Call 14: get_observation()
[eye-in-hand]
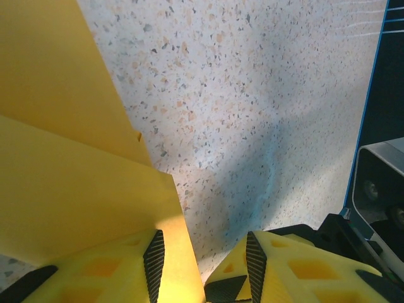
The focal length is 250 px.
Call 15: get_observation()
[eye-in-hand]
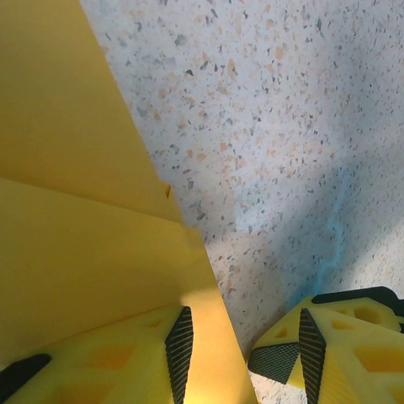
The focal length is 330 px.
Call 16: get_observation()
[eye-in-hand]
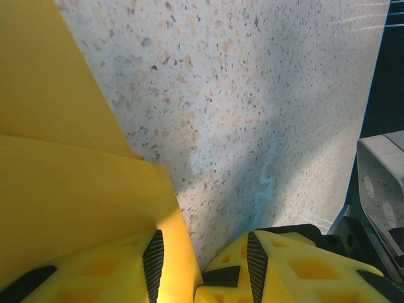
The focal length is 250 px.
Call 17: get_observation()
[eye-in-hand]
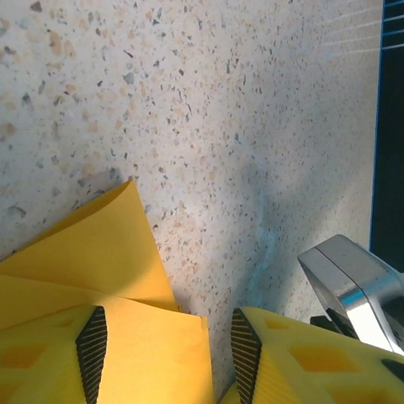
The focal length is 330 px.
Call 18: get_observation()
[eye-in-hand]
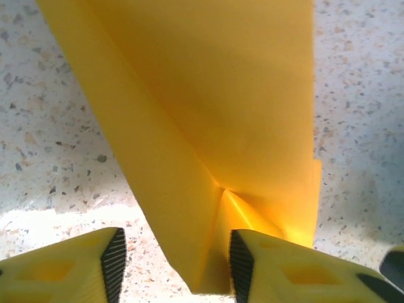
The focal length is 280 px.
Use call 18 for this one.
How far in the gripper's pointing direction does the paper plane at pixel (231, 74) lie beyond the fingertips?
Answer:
0.044 meters
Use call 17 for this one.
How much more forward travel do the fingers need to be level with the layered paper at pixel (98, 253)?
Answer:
0.013 meters
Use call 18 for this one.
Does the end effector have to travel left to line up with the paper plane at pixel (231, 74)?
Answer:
no
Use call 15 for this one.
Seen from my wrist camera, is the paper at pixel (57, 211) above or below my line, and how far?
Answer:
up: 0.039 meters
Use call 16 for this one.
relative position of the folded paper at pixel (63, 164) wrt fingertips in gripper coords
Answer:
left: 0.037 meters, up: 0.041 meters, back: 0.013 meters
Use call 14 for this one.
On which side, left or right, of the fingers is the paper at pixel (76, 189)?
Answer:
left
